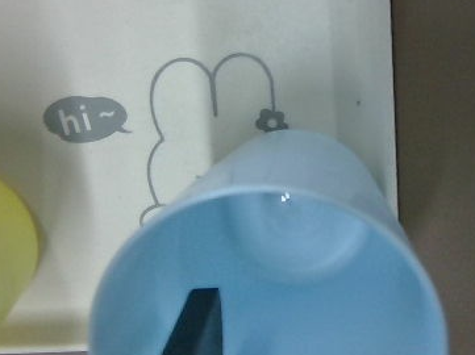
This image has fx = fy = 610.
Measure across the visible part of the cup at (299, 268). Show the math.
True span ≈ 6.5 cm
Endpoints: (108, 268), (421, 268)
Span in pixels = 421 - 108 = 313 px
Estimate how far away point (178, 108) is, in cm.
20.5
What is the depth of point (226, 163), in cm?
17.5
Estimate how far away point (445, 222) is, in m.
0.213
